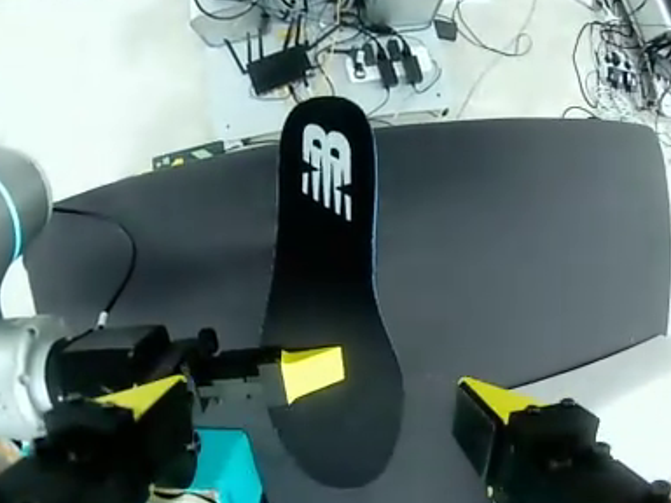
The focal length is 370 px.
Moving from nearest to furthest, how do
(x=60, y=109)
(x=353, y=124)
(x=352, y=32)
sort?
(x=353, y=124) < (x=352, y=32) < (x=60, y=109)

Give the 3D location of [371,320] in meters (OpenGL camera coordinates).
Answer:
(0.021, -0.041, -0.215)

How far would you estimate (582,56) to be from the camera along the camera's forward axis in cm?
113.9

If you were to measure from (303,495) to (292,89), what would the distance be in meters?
1.110

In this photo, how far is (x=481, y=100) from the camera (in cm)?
117.9

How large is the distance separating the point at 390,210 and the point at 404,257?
66mm

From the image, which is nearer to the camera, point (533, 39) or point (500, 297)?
point (500, 297)

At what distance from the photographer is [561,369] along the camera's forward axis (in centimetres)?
49.7

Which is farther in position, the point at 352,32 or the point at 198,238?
the point at 352,32

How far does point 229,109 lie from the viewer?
1136 mm

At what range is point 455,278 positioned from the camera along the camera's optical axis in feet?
1.609

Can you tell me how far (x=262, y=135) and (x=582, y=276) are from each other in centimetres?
99.9

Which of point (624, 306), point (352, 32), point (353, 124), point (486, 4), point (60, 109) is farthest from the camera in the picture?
point (60, 109)

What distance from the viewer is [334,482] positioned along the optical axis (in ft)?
0.733

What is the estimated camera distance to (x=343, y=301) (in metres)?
0.214

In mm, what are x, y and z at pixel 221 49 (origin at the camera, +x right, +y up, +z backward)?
(-394, 714, -1114)

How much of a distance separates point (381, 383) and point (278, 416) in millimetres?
68

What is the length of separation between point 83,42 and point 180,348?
1811 mm

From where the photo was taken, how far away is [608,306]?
0.487m

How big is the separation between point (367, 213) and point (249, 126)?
3.442 ft

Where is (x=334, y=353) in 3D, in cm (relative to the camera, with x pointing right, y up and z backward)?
(0.0, -6.0, -21.2)

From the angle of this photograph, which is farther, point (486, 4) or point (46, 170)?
point (46, 170)

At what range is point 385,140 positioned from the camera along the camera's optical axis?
0.478 meters
